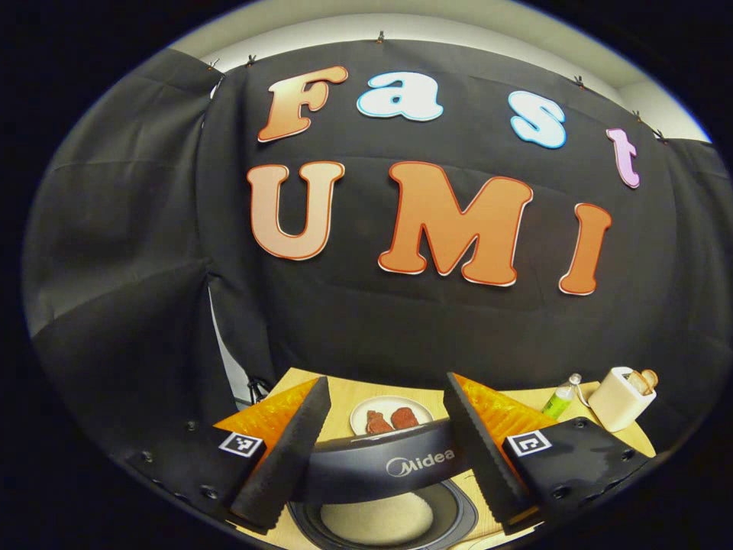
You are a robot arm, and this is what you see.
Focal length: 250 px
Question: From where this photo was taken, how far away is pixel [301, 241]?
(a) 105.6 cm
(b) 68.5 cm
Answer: b

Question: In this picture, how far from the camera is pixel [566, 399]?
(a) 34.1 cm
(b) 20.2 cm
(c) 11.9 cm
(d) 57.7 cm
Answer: a

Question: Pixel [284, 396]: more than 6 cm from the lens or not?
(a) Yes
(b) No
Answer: a

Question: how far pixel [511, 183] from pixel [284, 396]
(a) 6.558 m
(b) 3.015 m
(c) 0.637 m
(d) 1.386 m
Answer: c

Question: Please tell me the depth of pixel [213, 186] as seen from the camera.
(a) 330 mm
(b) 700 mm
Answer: b

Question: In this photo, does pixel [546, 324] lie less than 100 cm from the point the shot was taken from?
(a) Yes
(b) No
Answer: a

